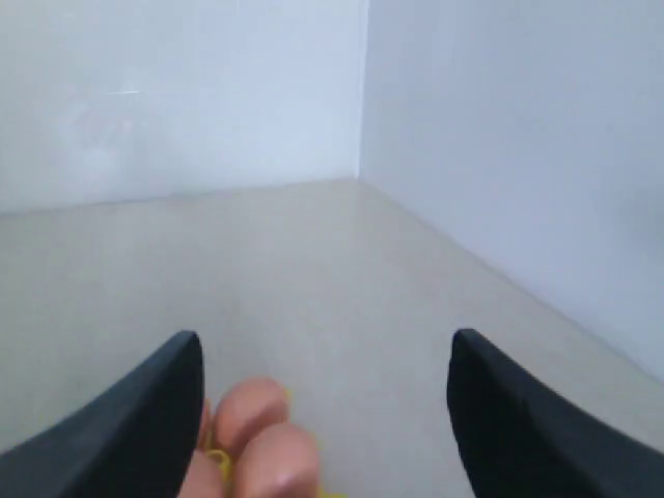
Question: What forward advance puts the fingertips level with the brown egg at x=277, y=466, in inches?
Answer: 4 in

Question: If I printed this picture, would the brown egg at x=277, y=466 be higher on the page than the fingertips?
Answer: no

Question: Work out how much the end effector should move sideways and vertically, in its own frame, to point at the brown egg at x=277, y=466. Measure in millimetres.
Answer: left by 24 mm and down by 125 mm

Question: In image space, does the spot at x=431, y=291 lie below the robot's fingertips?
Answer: no

